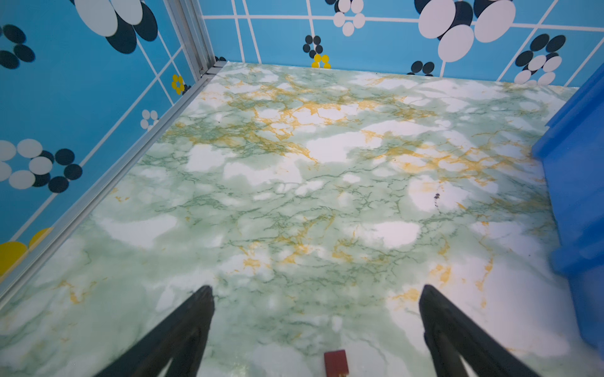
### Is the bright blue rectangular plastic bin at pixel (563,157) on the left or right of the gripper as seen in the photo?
right

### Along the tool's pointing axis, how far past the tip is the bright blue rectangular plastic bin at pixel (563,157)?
0.131 metres

